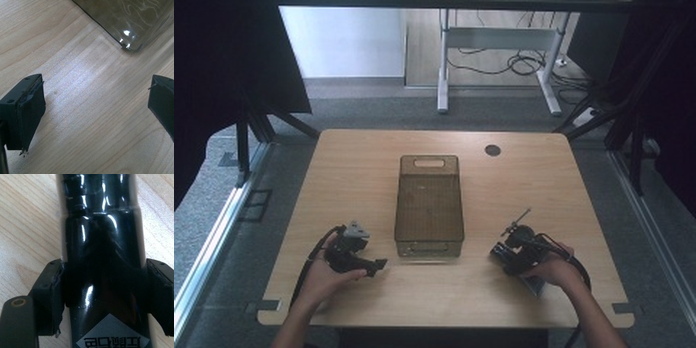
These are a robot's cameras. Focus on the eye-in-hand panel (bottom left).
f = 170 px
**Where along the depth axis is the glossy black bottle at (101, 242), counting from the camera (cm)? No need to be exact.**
7 cm.

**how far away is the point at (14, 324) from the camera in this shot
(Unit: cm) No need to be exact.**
6 cm.

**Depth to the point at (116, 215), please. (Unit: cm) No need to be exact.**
7 cm.

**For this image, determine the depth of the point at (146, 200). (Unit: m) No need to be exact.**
0.10 m.

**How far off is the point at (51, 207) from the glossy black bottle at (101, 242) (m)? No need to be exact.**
0.05 m.

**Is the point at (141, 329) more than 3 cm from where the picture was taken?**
Yes.

